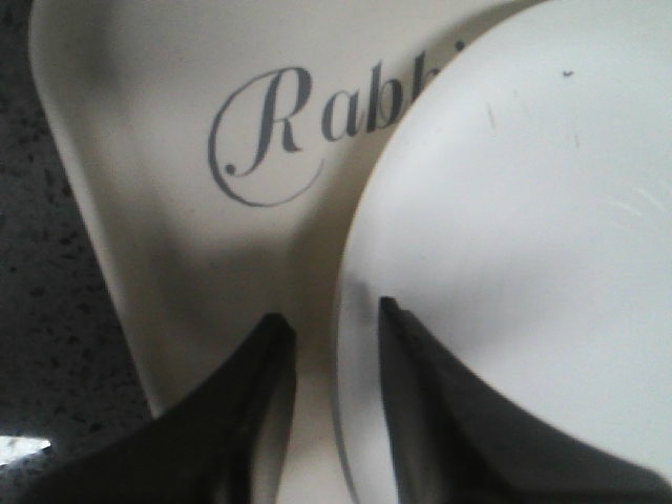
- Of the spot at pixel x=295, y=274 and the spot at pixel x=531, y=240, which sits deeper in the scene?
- The spot at pixel x=531, y=240.
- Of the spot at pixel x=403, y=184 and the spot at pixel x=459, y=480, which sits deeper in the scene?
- The spot at pixel x=403, y=184.
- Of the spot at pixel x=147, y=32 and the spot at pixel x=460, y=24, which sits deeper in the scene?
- The spot at pixel x=460, y=24.
